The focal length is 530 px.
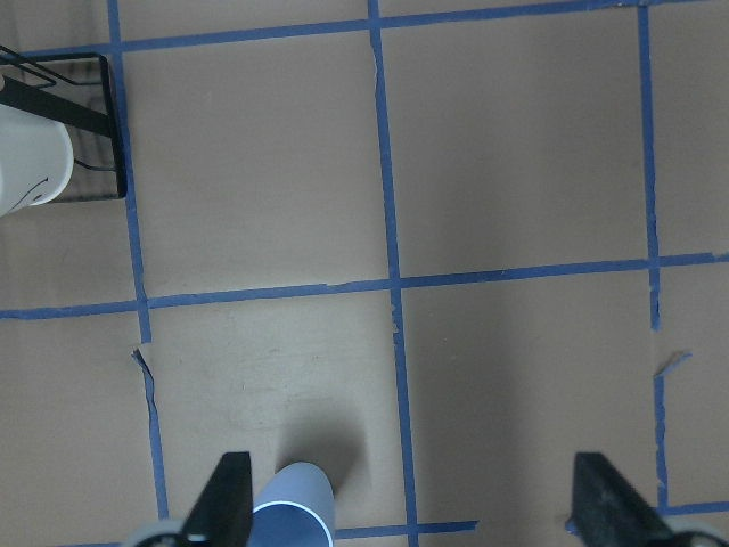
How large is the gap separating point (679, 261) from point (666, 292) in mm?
31

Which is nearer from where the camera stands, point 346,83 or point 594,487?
point 594,487

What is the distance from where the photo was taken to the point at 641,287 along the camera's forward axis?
19.41 inches

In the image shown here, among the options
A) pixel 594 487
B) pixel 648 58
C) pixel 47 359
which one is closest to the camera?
pixel 594 487

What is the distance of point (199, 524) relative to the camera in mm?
111

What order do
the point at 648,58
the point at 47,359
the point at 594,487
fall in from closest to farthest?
the point at 594,487
the point at 648,58
the point at 47,359

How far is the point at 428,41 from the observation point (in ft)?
1.59

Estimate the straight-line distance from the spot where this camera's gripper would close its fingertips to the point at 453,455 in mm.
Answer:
374

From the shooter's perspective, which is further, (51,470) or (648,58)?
(51,470)

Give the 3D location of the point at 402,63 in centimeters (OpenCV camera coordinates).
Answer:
(3.0, -19.3, 48.5)

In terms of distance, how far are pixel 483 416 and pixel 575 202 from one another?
0.721ft

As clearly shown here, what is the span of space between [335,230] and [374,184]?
0.06 meters

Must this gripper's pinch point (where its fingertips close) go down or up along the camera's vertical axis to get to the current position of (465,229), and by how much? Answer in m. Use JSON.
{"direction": "up", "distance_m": 0.099}

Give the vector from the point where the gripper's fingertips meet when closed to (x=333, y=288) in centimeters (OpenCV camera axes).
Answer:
(-4.6, -4.3, 34.0)

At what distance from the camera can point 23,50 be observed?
49.2 centimetres

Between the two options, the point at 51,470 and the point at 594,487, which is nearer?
the point at 594,487

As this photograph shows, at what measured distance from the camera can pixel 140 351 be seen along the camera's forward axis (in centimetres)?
50.8

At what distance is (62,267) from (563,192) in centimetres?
48.0

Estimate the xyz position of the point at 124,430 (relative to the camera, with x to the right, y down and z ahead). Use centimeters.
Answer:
(-23.9, 15.4, 51.4)

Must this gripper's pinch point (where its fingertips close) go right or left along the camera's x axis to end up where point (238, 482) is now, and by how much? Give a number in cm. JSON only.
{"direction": "left", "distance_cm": 4.5}

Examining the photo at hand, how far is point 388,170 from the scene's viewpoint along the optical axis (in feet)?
1.61

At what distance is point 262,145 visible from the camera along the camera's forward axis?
493mm

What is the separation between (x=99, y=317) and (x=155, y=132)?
0.18 meters

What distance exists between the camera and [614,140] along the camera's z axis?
48.5 cm

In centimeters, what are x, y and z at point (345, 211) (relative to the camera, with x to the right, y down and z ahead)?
(-2.2, -5.7, 49.5)

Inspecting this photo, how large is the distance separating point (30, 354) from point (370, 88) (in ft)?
1.36

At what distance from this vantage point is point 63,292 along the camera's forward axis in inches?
19.92
